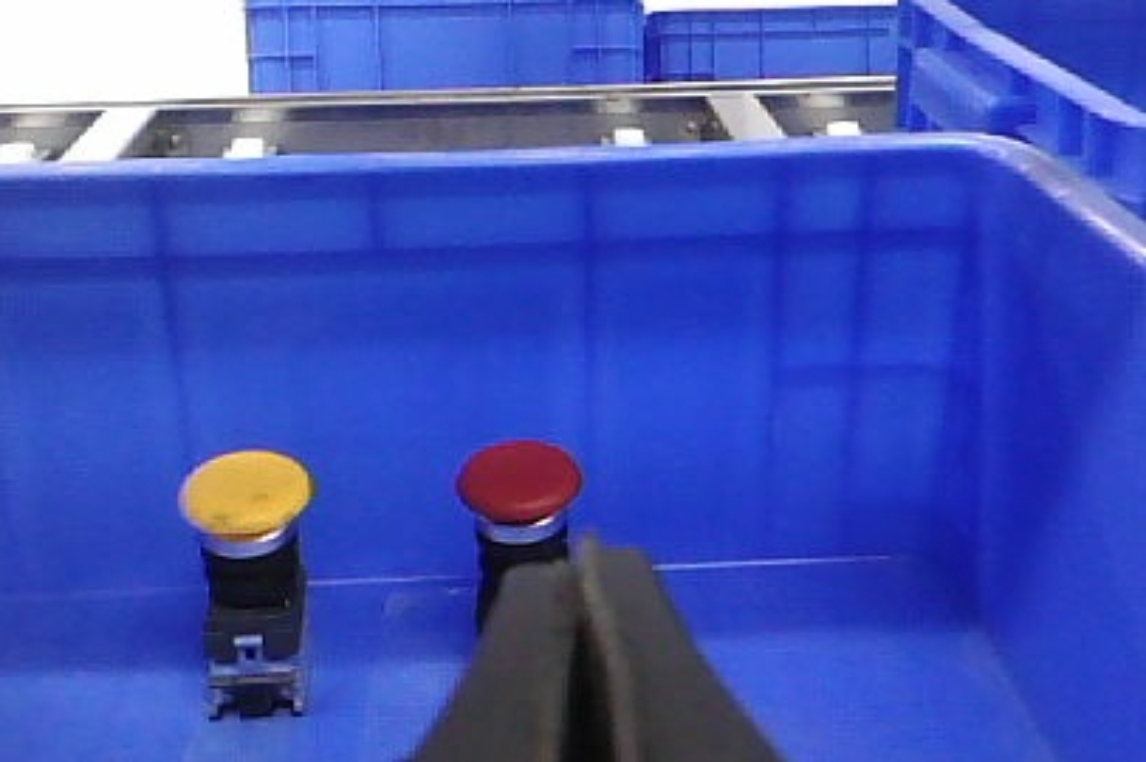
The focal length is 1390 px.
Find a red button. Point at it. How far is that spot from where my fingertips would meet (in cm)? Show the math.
Where the fingertips would meet: pixel (588, 666), depth ≈ 11.7 cm
Red button: pixel (520, 484), depth ≈ 42.3 cm
Forward = object depth - fingertip depth = 42.3 - 11.7 = 30.6 cm
Right of the fingertips ≈ -1.3 cm
Down from the fingertips ≈ 2.9 cm
Total distance = √(forward² + right² + down²) = √(30.6² + (-1.3)² + 2.9²) = 30.8 cm
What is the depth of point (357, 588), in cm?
49.6
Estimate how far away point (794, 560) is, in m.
0.509
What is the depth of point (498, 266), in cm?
45.9
